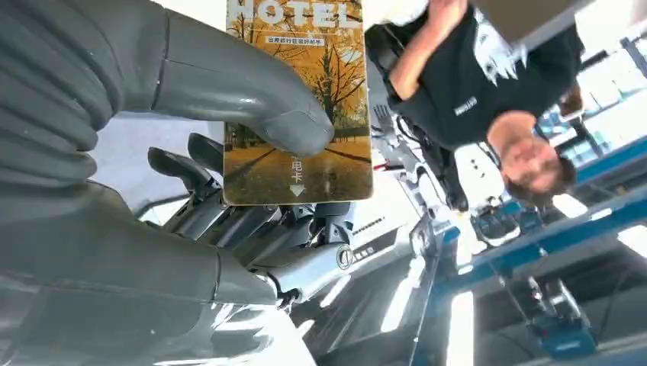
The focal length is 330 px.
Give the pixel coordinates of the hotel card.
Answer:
(314, 174)

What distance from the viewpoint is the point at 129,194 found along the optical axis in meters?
2.803

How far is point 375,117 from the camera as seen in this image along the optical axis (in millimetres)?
2158

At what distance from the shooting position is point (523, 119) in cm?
100.2
